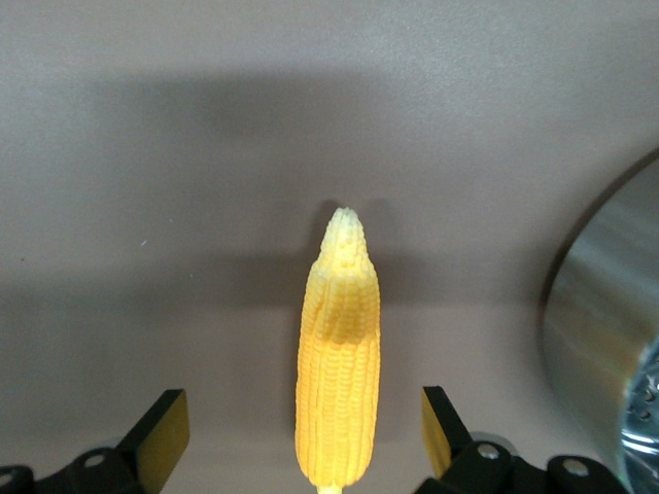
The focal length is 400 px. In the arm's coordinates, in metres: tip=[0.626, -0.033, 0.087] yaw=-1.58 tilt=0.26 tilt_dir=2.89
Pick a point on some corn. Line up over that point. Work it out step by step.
Corn: at (339, 371)
Where the gripper would land: (315, 333)
Error right in the image ≈ 0.012 m
Error up in the image ≈ -0.023 m
Image right, in the arm's axes = (cos(yaw), sin(yaw)) = (cos(-1.58), sin(-1.58)) = (-0.009, -1.000)
Image up, in the arm's axes = (-sin(yaw), cos(yaw)) = (1.000, -0.009)
Move = error right * image right + error up * image up = 0.012 * (-0.009, -1.000) + (-0.023) * (1.000, -0.009) = (-0.023, -0.012) m
New position = tip + move = (0.626, -0.033) + (-0.023, -0.012) = (0.603, -0.045) m
Length of the move = sqrt((-0.023)^2 + (-0.012)^2) = 0.026 m
Already lined up (within 0.02 m)? 0.026 >= 0.02, so no
